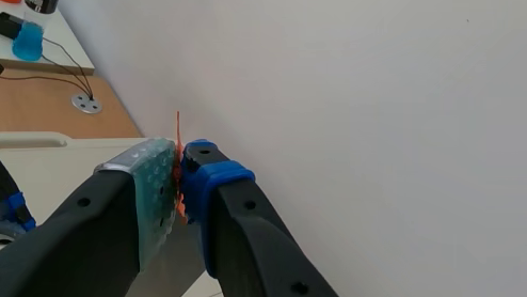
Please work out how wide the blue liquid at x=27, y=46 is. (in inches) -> 2.7 inches
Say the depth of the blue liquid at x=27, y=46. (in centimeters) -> 100.9 centimeters
